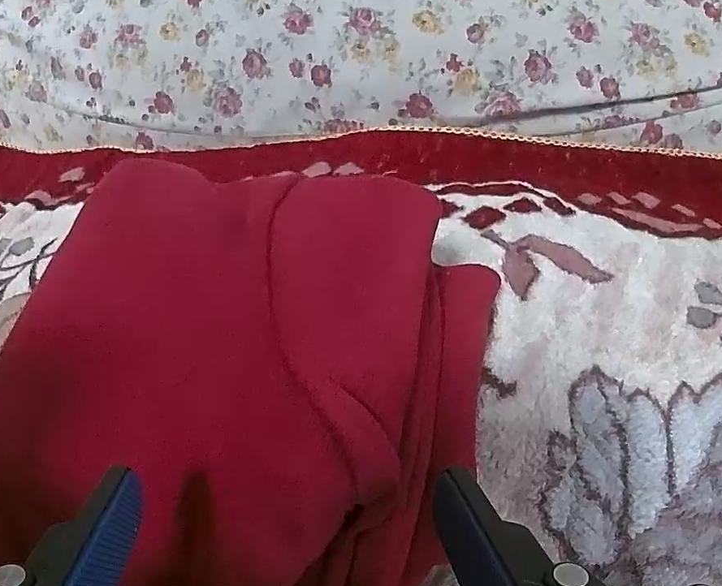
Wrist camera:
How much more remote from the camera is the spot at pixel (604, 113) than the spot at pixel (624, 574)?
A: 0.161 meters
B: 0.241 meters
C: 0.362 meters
B
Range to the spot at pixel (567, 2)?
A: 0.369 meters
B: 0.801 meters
A
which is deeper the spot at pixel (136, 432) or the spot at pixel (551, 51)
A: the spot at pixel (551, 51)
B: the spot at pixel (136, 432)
A
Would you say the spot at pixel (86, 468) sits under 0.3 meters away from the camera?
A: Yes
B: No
A
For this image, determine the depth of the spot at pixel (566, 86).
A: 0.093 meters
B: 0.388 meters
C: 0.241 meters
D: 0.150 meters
B
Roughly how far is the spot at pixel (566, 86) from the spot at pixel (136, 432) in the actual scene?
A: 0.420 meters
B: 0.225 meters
A
